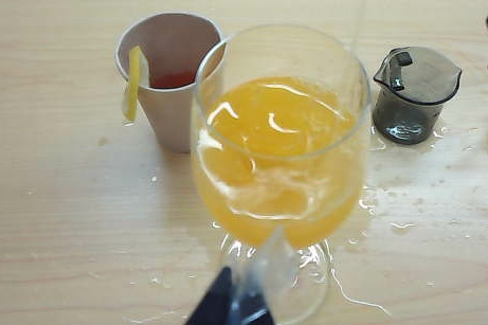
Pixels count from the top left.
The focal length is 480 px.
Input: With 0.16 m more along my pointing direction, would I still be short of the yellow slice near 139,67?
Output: Yep
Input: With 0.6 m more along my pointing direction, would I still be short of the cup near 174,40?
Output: Nope
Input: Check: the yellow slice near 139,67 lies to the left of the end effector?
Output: Yep
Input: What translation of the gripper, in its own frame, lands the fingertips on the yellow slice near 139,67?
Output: Left: 8.4 cm, down: 5.3 cm and forward: 20.8 cm
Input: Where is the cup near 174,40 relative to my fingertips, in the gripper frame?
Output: Left: 7.6 cm, down: 6.2 cm and forward: 27.4 cm
